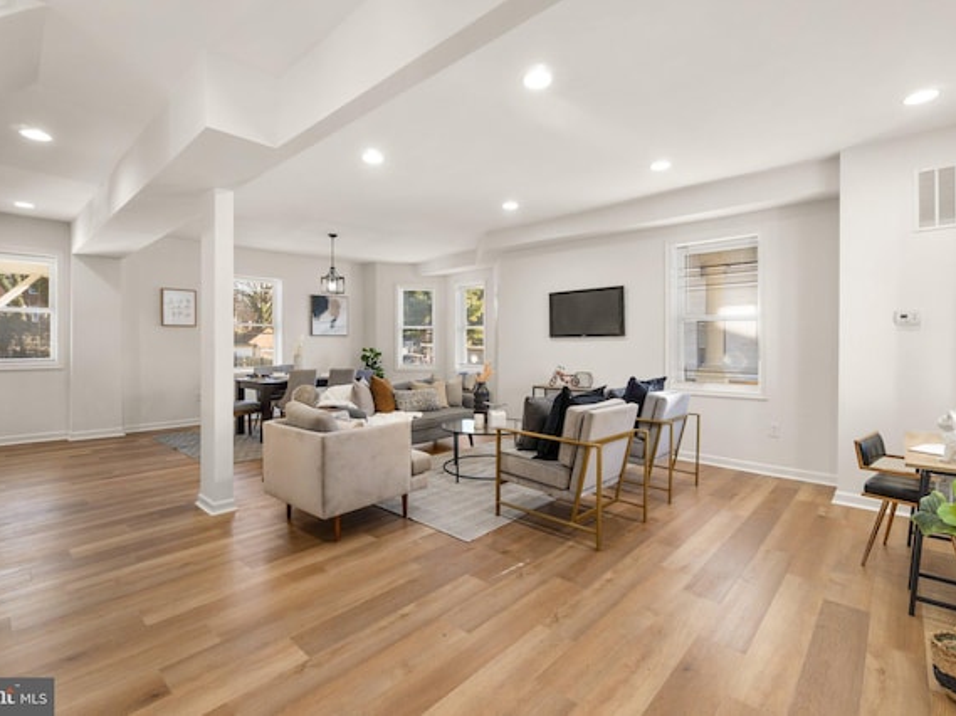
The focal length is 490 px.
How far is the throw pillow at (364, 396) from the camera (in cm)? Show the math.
Opposite edges: (360, 380), (367, 416)
Physical span ~ 40.3 cm
Span in the image = sqrt((367 - 360)**2 + (416 - 380)**2) = 37 px
Distance = focal length * physical span / span in the image = 490 * 40.3 / 37 = 533.7 cm
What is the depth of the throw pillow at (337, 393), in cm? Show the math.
Opposite edges: (319, 395), (352, 392)
Physical span ~ 36.0 cm
Span in the image = sqrt((352 - 319)**2 + (395 - 392)**2) = 33 px
Distance = focal length * physical span / span in the image = 490 * 36.0 / 33 = 534.5 cm
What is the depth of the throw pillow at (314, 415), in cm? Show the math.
Opposite edges: (285, 411), (339, 428)
Physical span ~ 37.1 cm
Span in the image = sqrt((339 - 285)**2 + (428 - 411)**2) = 57 px
Distance = focal length * physical span / span in the image = 490 * 37.1 / 57 = 318.9 cm
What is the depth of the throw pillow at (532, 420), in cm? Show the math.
Opposite edges: (539, 396), (528, 451)
Physical span ~ 39.8 cm
Span in the image = sqrt((539 - 528)**2 + (451 - 396)**2) = 56 px
Distance = focal length * physical span / span in the image = 490 * 39.8 / 56 = 348.2 cm
